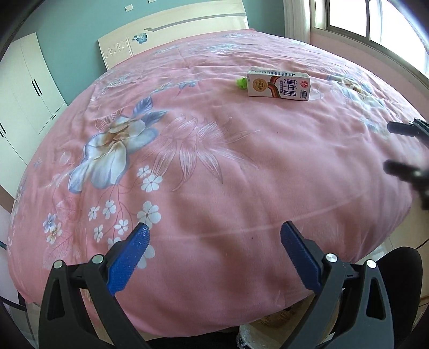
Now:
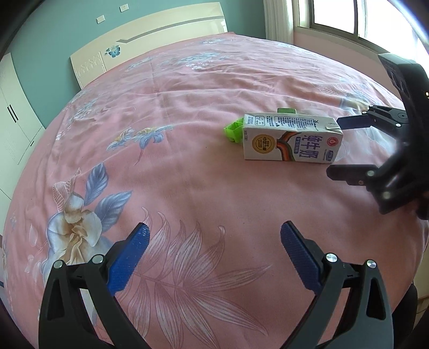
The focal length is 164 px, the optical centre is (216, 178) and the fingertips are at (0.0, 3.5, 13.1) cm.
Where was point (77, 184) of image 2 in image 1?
[125, 110]
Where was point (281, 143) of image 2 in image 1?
[271, 85]
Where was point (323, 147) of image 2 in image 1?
[299, 88]
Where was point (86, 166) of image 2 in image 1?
[131, 103]
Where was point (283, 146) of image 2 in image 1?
[272, 87]
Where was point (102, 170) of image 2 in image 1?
[148, 100]
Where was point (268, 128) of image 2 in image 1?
[261, 74]
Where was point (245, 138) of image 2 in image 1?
[248, 81]
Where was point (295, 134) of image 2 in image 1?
[278, 78]
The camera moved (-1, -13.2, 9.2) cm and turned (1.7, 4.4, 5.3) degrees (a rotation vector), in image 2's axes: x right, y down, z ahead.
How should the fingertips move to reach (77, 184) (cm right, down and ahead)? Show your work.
In image 1: (125, 110)
Lens distortion: too large to triangulate
Depth ≈ 20.4 cm
Right of the camera ≈ -23.4 cm
Down from the camera ≈ 1.0 cm
From the fingertips = (right, down, depth) − fingertips = (-23.4, 1.0, 20.4) − (0.0, 3.5, 13.1) = (-23.4, -2.5, 7.3) cm
If I closed now, would that point be between the fingertips? no
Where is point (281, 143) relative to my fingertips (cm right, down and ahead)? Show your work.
In image 1: (271, 85)
Lens distortion: too large to triangulate
Depth ≈ 17.4 cm
Right of the camera ≈ 7.4 cm
Down from the camera ≈ -4.0 cm
From the fingertips = (right, down, depth) − fingertips = (7.4, -4.0, 17.4) − (0.0, 3.5, 13.1) = (7.4, -7.5, 4.3) cm
If I closed now, would that point be between the fingertips? no
